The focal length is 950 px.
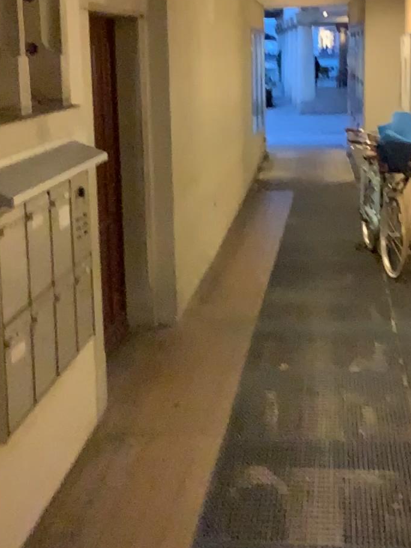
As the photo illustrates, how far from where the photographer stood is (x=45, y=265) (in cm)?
383

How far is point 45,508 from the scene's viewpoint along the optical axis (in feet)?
13.4

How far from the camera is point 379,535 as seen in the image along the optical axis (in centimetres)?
385

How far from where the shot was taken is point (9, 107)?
12.3 feet

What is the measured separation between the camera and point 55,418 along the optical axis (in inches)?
165

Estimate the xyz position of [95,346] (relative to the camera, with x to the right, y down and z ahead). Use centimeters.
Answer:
(-56, 36, 489)

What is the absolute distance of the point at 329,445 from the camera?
15.2 feet

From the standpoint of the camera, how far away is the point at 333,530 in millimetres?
3893

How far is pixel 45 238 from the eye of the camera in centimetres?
381

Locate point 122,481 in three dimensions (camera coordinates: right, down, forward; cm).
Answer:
(-37, 91, 430)

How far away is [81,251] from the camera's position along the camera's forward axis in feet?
14.7
